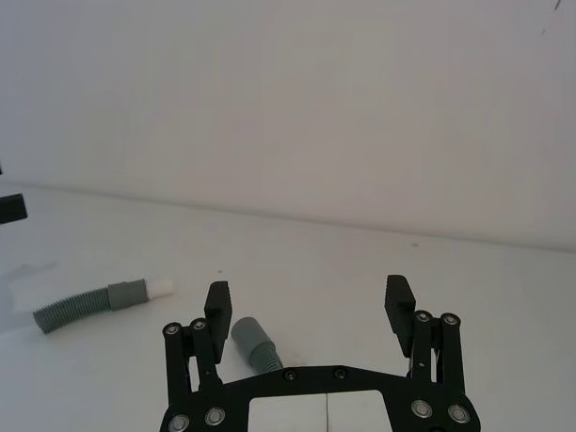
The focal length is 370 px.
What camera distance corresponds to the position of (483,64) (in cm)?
44.3

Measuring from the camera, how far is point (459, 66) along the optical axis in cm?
45.0

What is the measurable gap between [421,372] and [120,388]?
28.1 cm

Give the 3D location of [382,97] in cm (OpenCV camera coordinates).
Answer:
(12.6, -15.8, 48.8)

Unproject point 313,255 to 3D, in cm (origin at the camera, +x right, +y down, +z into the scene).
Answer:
(3.5, 5.4, 50.2)

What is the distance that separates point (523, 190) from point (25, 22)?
75.8 centimetres

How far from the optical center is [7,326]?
0.372 metres

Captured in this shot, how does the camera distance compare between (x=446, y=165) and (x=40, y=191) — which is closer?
(x=446, y=165)

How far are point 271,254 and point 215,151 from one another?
197 millimetres

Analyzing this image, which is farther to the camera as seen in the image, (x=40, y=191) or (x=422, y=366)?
(x=40, y=191)

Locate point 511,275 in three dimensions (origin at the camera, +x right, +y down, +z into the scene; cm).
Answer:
(28.9, 7.7, 47.0)

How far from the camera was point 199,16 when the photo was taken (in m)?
0.485

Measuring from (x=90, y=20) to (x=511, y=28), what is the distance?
55.0 cm

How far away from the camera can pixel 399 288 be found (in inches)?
6.22

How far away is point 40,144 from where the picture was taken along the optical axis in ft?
2.140

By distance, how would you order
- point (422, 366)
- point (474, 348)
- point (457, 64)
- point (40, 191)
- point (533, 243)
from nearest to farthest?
point (422, 366)
point (474, 348)
point (457, 64)
point (533, 243)
point (40, 191)

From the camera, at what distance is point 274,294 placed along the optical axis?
0.429 m

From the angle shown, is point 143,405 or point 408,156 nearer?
point 143,405

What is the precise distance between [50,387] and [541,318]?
0.486m

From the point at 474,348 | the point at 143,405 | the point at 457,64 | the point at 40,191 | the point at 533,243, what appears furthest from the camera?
the point at 40,191

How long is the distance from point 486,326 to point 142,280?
376 mm

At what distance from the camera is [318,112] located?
517 millimetres

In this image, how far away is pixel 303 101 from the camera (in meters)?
0.513
